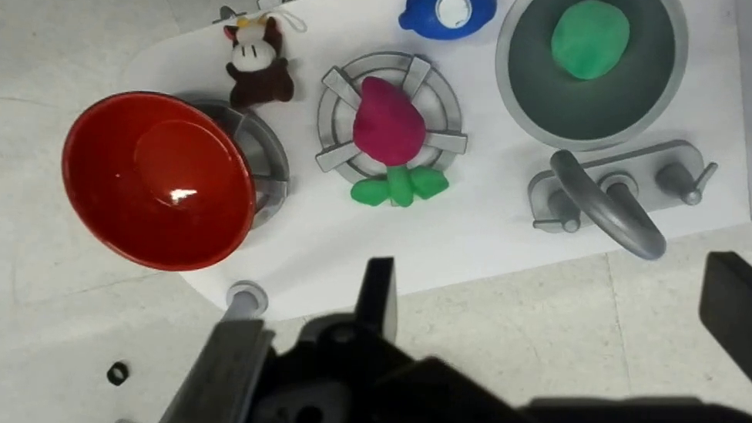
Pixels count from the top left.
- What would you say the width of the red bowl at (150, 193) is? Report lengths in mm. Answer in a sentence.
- The red bowl at (150, 193) has a width of 169mm.
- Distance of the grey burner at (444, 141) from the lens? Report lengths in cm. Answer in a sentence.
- The distance from the camera to the grey burner at (444, 141) is 50.4cm.
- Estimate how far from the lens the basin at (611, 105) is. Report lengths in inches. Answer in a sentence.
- The basin at (611, 105) is at a depth of 20.1in.
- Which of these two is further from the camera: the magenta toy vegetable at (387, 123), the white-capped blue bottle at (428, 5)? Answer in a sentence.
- Comparing the magenta toy vegetable at (387, 123) with the white-capped blue bottle at (428, 5), the object at greater depth is the magenta toy vegetable.
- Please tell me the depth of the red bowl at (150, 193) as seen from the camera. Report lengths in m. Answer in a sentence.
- In camera coordinates, the red bowl at (150, 193) has a depth of 0.546m.
